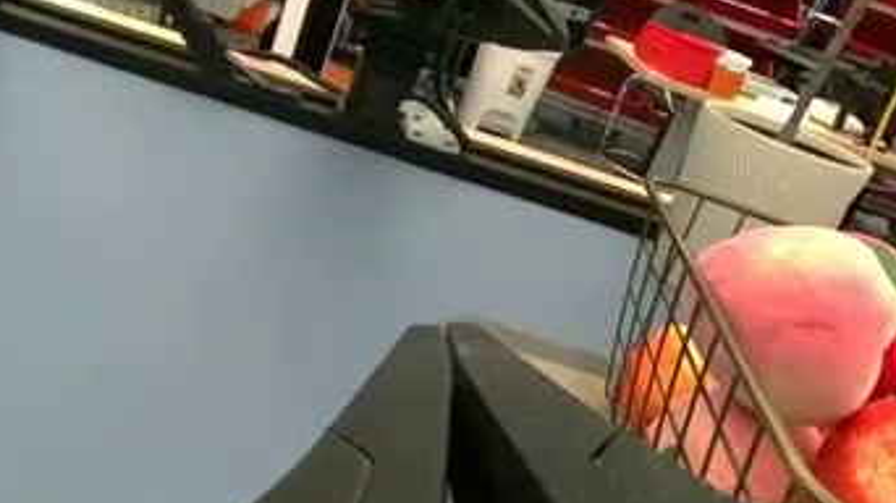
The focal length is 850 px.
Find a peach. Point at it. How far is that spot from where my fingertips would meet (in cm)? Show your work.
Where the fingertips would meet: pixel (439, 355), depth ≈ 10.9 cm
Peach: pixel (800, 284), depth ≈ 30.0 cm
Ahead = object depth - fingertip depth = 30.0 - 10.9 = 19.1 cm
Right of the fingertips ≈ 14.7 cm
Down from the fingertips ≈ 0.7 cm
Straight-line distance = √(ahead² + right² + down²) = √(19.1² + 14.7² + 0.7²) = 24.1 cm
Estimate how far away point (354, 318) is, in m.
0.462
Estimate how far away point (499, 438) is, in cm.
7.5
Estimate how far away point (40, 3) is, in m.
0.763
